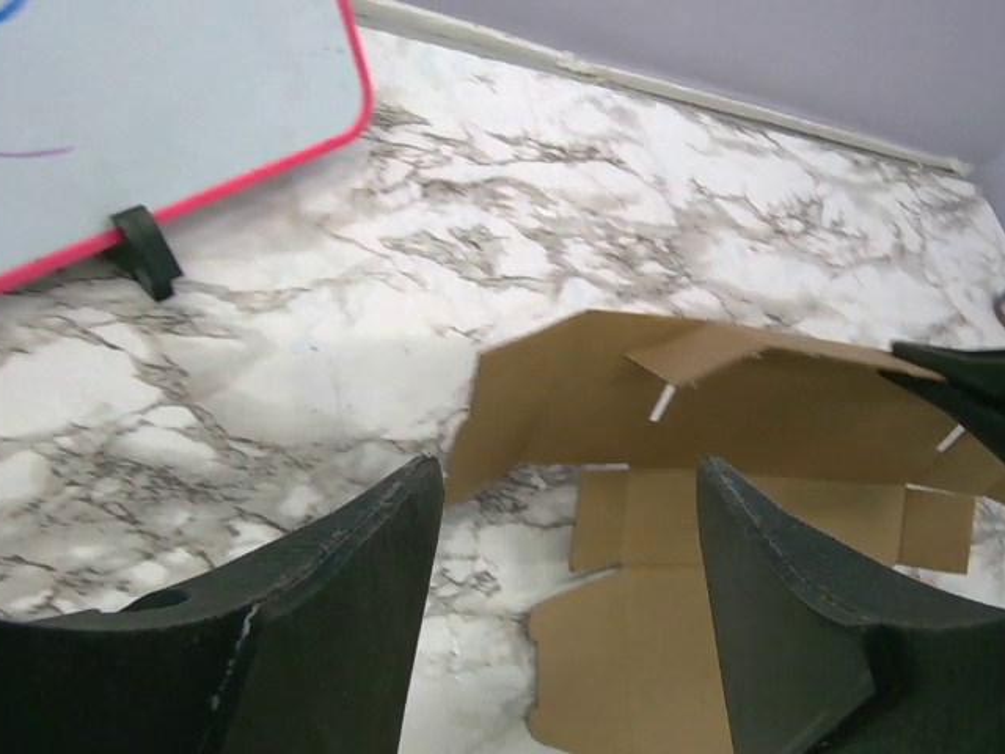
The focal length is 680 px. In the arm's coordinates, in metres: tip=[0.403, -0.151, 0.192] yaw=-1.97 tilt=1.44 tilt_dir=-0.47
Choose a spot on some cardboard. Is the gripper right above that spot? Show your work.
Cardboard: pixel (641, 391)
Where the gripper would land: (383, 626)
Offset right in the picture ≈ 0.072 m
Offset up in the picture ≈ 0.084 m
Picture right, in the arm's axes = (cos(yaw), sin(yaw)) = (cos(-1.97), sin(-1.97)) = (-0.389, -0.921)
Picture up, in the arm's axes = (-sin(yaw), cos(yaw)) = (0.921, -0.389)
Move = offset right * picture right + offset up * picture up = 0.072 * (-0.389, -0.921) + 0.084 * (0.921, -0.389) = (0.049, -0.099) m
New position = tip + move = (0.403, -0.151) + (0.049, -0.099) = (0.452, -0.250) m
Length of the move = sqrt(0.049^2 + (-0.099)^2) = 0.110 m
Lined up (within 0.02 m)? 0.110 >= 0.02, so no
